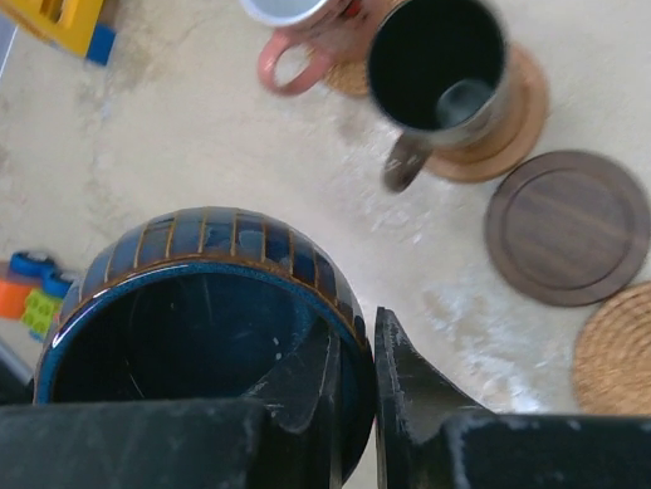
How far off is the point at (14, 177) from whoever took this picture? Somewhere near 50.7 centimeters.
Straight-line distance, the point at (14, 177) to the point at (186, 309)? Close to 45.5 centimeters.
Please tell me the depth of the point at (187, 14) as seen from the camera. Approximately 41.2 centimeters.
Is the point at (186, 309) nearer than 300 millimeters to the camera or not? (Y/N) Y
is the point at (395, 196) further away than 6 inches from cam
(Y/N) Y
